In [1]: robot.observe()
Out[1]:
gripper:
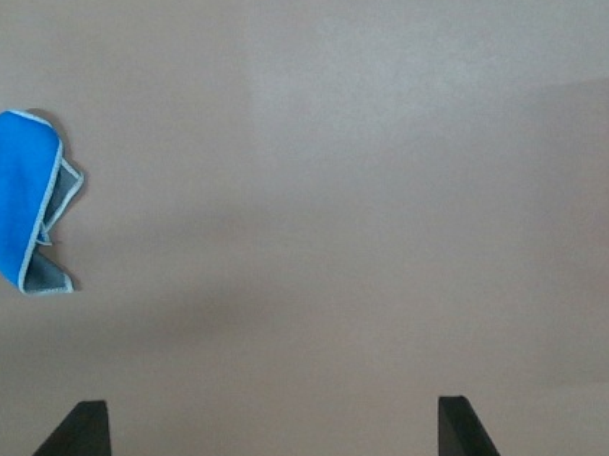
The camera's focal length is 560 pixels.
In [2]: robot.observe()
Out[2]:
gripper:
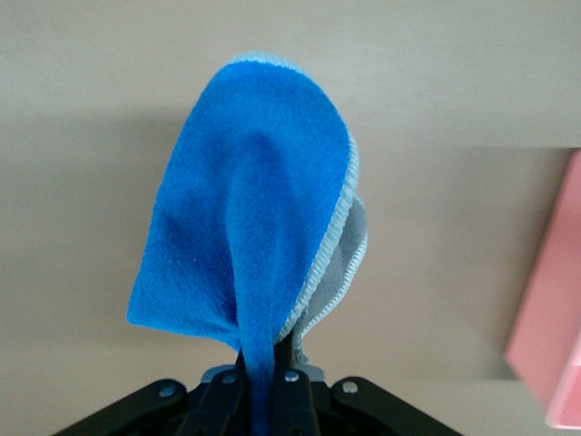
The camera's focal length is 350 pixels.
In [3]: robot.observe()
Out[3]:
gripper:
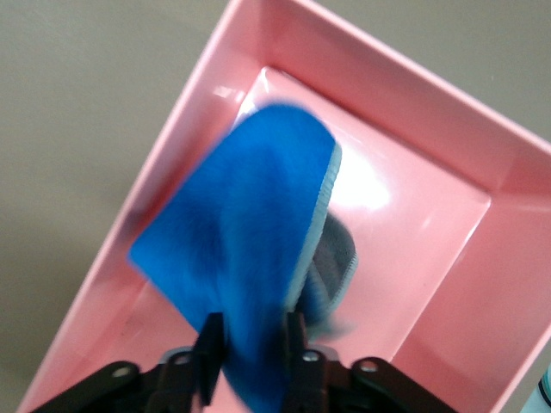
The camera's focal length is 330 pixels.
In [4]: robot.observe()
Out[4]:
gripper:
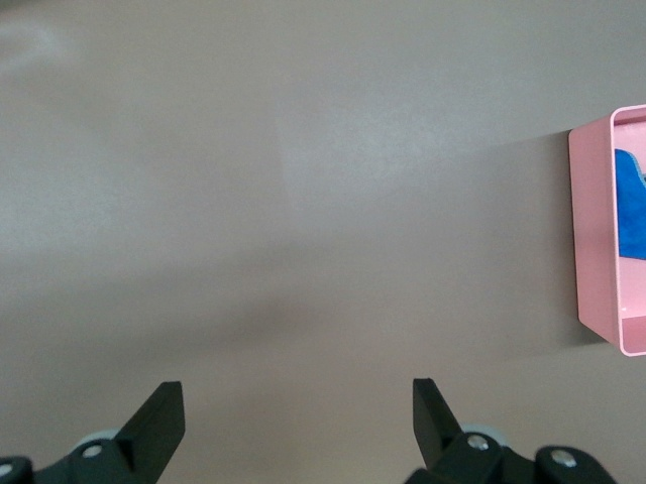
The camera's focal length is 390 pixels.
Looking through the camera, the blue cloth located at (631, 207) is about 0.556m away.
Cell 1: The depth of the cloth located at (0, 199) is 0.587m.
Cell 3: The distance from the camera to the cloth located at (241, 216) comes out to 0.159m.
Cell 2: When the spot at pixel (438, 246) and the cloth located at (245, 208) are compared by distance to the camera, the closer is the cloth located at (245, 208).
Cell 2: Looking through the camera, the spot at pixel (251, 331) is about 0.130m away.
